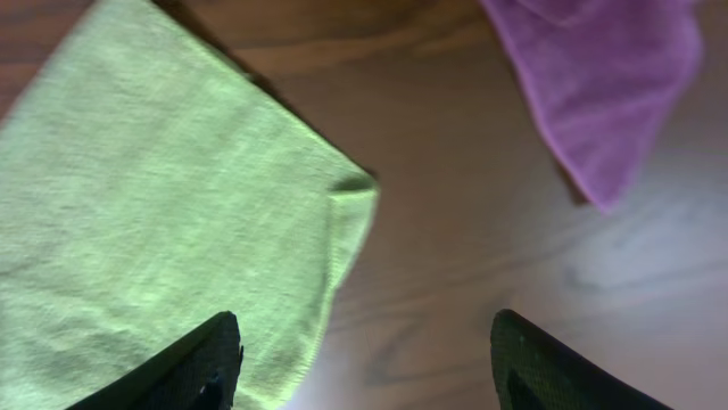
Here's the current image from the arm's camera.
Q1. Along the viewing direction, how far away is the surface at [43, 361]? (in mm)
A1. Approximately 210 mm.

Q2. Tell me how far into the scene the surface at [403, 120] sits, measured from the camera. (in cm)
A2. About 23.7 cm from the camera.

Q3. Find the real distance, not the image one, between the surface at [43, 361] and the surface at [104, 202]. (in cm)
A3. My estimate is 10.0 cm.

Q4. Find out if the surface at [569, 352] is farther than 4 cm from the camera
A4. Yes.

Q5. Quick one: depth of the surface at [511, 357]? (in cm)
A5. Looks like 8.4 cm.

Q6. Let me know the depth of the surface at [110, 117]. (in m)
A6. About 0.196 m.

